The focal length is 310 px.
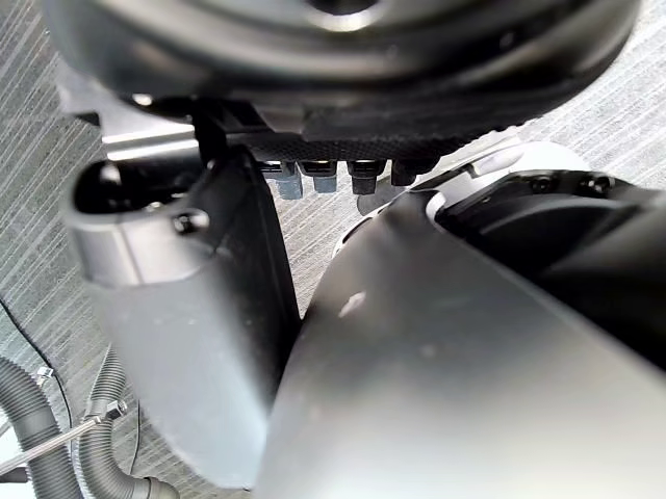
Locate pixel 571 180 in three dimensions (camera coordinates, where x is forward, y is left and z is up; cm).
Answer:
(14.0, -10.3, 3.3)

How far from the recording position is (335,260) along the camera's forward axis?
10.3 cm

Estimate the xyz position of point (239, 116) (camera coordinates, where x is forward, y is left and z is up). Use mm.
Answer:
(59, 19, 26)

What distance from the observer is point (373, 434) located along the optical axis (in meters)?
0.047

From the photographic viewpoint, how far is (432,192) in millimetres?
141

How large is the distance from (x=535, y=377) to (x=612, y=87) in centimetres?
73.8

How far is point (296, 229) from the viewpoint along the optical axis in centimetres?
66.6

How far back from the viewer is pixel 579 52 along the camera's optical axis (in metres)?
0.046

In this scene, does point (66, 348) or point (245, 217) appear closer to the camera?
point (245, 217)

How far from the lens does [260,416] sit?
6.0 cm

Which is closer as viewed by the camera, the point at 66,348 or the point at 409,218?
the point at 409,218

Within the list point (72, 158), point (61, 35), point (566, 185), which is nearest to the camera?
point (61, 35)

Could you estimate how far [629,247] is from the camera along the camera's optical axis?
0.069 metres

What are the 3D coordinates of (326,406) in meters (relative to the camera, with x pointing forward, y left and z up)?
(0.054, 0.002, -0.027)

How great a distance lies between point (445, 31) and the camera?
43 mm

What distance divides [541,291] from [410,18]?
49 mm

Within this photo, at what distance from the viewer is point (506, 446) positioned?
4.0cm

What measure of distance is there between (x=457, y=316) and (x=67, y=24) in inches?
2.86

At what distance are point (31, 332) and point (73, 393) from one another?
204mm

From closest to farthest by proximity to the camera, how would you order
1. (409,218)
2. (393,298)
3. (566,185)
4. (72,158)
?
(393,298), (409,218), (566,185), (72,158)

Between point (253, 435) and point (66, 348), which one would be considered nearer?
point (253, 435)

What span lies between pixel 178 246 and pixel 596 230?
3.94 inches

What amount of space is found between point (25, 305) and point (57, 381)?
23.0 centimetres
